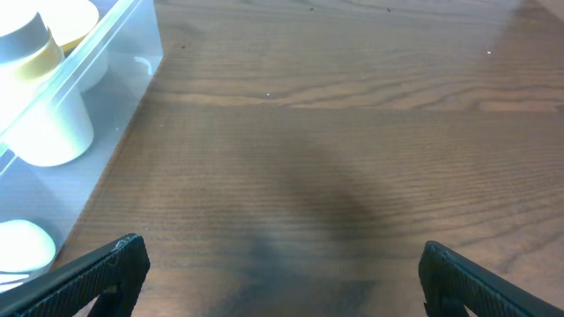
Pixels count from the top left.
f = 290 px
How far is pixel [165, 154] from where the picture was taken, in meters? The depth is 0.261 m.
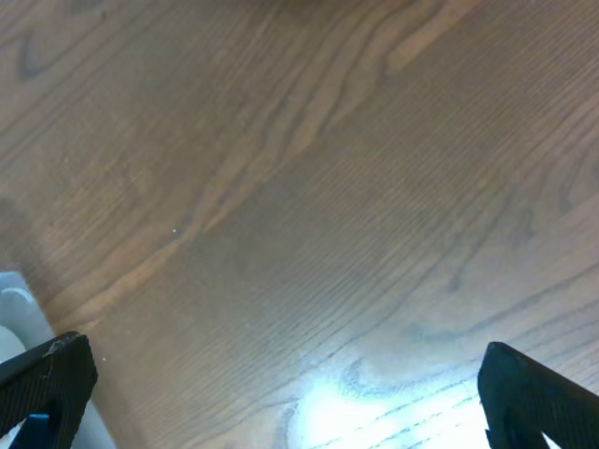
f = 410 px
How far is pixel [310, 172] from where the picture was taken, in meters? The depth is 0.367 m.
